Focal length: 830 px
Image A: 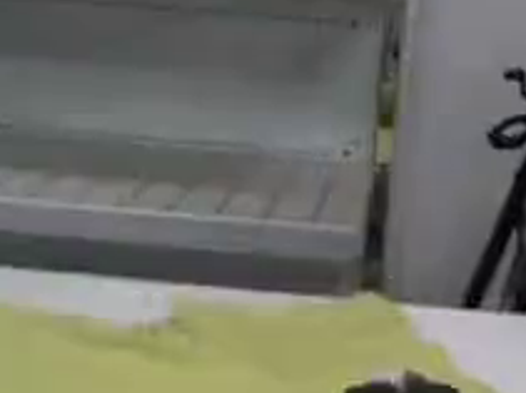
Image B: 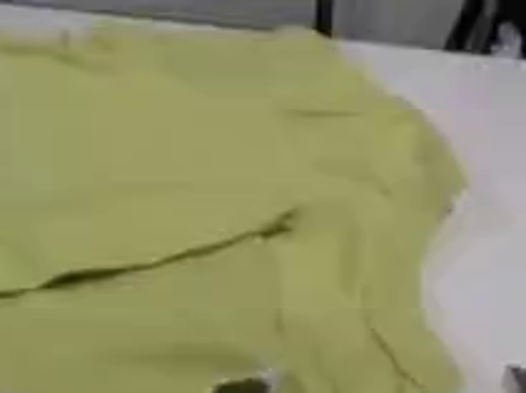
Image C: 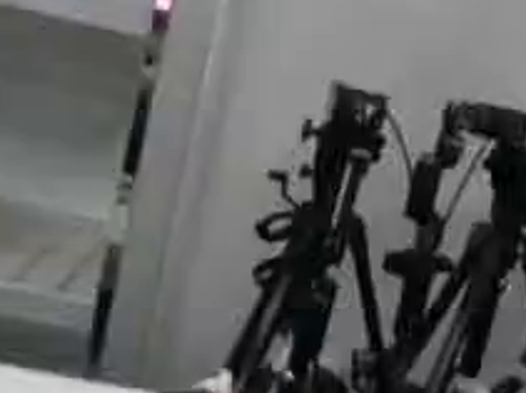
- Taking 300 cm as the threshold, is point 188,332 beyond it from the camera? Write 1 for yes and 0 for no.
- 0
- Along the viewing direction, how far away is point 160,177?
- 135 cm
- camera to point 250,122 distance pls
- 152 cm
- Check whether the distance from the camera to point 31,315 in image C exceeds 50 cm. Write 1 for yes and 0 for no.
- 1
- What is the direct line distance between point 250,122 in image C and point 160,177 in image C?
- 24 cm
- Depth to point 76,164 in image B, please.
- 37 cm
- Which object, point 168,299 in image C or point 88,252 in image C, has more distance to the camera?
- point 168,299 in image C
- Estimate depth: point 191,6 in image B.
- 95 cm
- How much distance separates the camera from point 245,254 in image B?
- 31 cm
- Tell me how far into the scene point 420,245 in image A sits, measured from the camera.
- 142 cm
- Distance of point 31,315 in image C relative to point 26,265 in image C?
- 13 cm
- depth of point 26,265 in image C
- 115 cm
